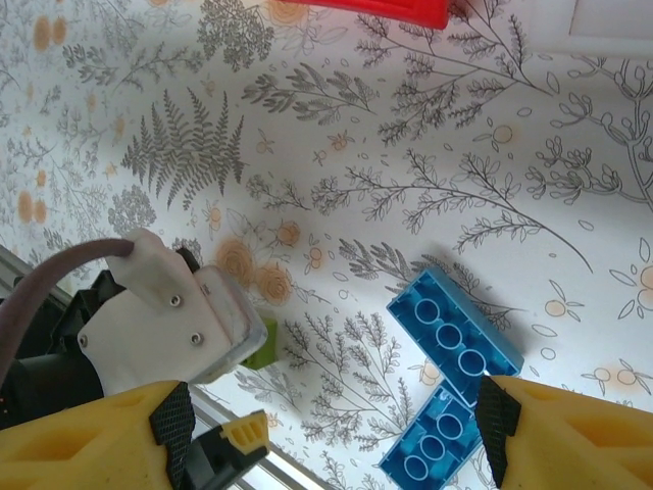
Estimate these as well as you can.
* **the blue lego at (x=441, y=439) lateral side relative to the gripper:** Right
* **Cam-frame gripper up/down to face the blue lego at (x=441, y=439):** Down
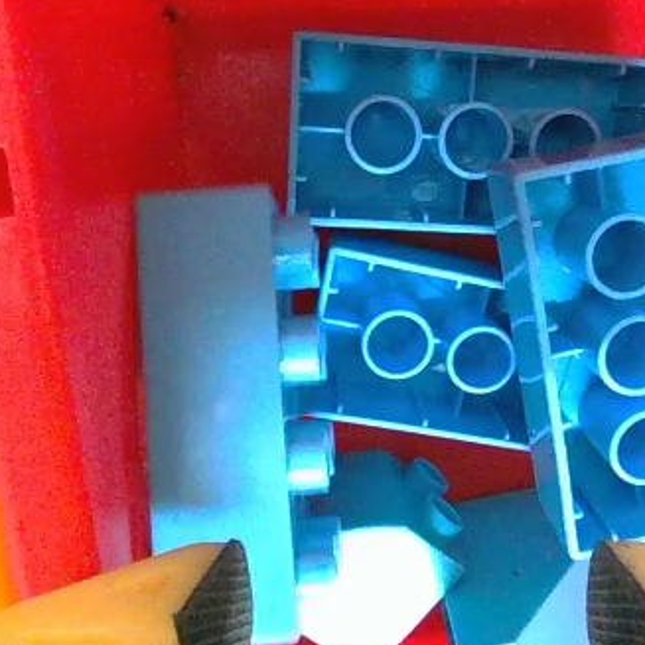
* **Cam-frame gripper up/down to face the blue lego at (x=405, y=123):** Up
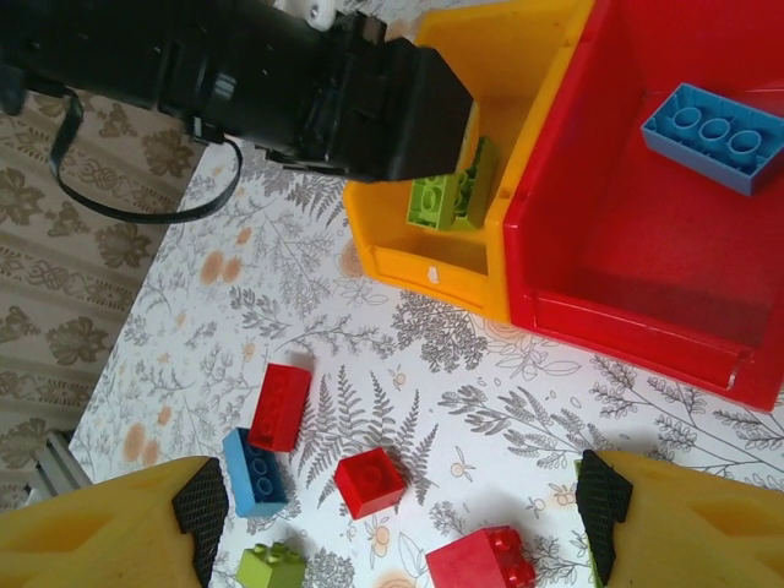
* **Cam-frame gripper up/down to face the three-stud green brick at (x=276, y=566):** Down
